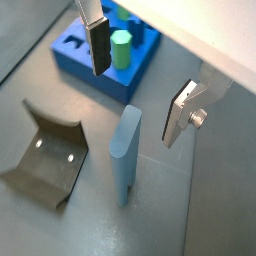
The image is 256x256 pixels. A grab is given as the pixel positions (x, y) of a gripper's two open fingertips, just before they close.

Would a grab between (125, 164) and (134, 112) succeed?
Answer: No

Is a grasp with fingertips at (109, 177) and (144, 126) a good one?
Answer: Yes

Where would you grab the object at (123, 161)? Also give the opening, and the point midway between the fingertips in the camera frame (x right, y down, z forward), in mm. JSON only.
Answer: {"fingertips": [[105, 132], [150, 156]], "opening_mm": 61, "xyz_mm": [2, 15, 194]}

